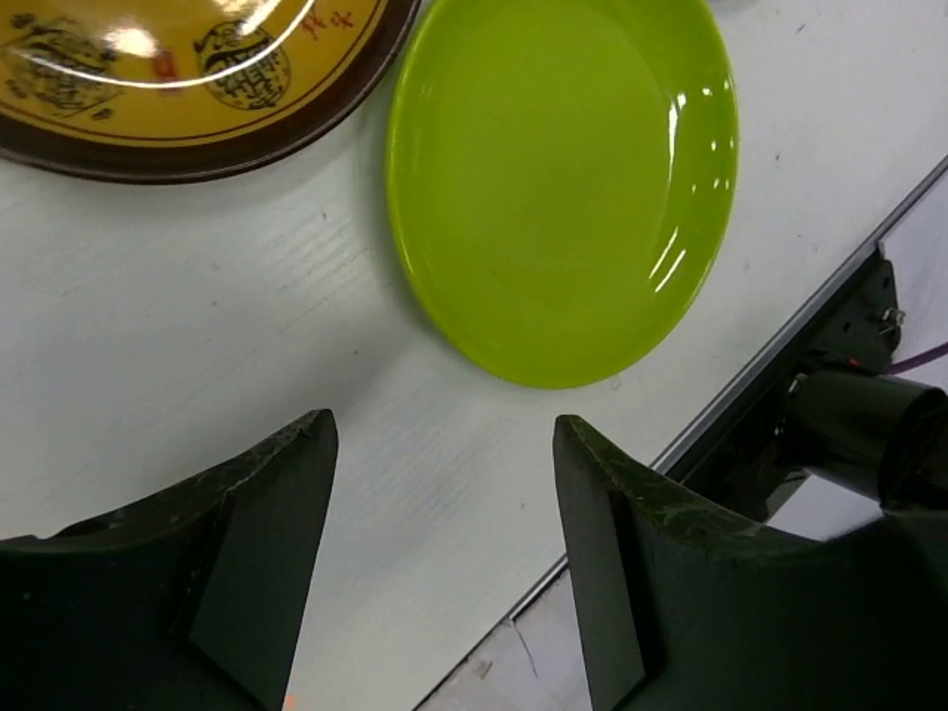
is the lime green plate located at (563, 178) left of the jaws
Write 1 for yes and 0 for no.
0
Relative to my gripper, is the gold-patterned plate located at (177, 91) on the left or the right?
left
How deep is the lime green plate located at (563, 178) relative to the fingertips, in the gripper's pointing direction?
102 mm
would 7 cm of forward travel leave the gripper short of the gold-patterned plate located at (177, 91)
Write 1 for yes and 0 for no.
0
